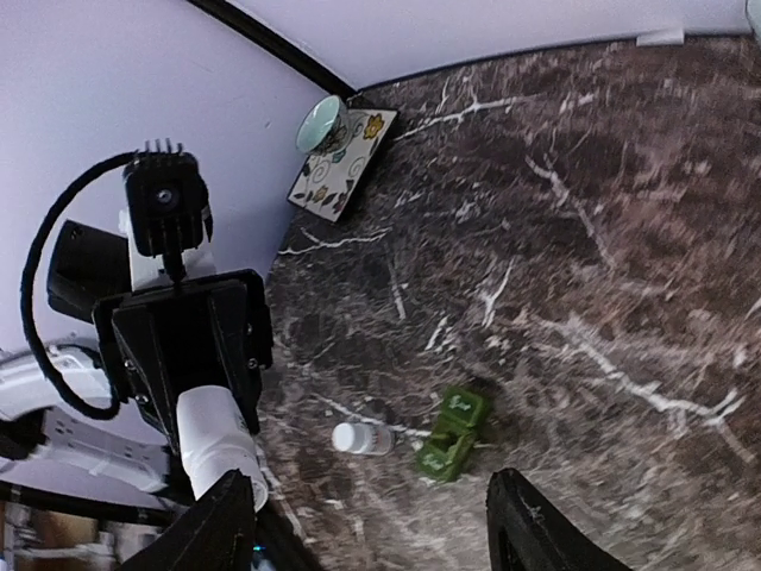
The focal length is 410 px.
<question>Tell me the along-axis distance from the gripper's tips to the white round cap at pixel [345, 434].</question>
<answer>222 mm</answer>
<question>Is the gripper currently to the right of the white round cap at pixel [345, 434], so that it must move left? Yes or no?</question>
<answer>yes</answer>
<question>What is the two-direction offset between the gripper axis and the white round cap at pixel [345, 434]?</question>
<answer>left by 25 mm, down by 211 mm</answer>
